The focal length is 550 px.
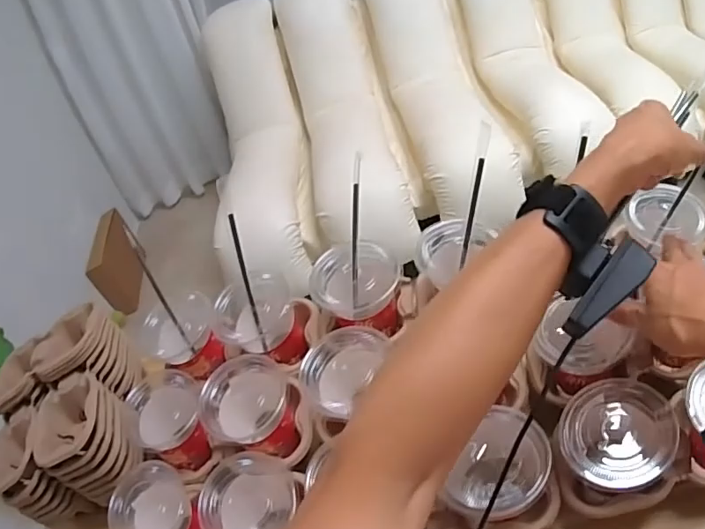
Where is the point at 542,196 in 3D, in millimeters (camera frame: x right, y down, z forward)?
(109, -40, 300)

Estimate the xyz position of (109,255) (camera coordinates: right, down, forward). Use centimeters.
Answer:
(-85.3, -3.8, 175.0)

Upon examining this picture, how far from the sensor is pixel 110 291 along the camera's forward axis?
1.70 meters

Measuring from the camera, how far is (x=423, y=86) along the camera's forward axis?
1717 millimetres

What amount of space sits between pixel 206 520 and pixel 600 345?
393mm

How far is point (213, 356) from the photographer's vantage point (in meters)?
0.62

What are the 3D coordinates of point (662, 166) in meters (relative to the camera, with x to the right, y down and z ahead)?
(0.205, -0.070, 0.320)

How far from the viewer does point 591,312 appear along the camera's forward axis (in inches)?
11.75

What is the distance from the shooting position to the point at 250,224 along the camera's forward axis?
1.39 meters

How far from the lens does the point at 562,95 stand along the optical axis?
117.0cm

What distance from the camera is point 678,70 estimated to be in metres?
1.43

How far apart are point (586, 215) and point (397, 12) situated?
5.273 ft

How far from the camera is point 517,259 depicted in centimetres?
28.3

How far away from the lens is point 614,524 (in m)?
0.40
